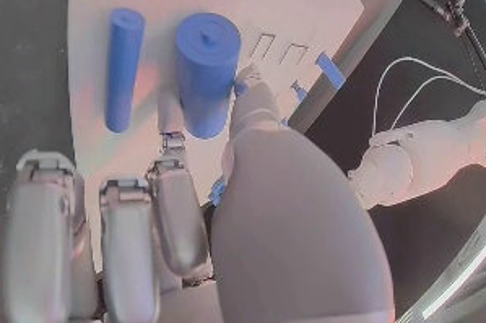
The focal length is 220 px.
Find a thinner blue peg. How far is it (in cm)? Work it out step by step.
Position in the image: (122, 67)
Endpoints: (120, 132), (127, 9)
Span in the image = sqrt((127 - 120)^2 + (132 - 9)^2) = 123 px
Physical span: about 4.8 cm
Distance from the camera = focal length * physical span / span in the image = 220 * 4.8 / 123 = 8.6 cm
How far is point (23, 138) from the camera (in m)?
0.086
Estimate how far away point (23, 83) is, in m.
0.071
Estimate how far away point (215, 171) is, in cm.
32.5
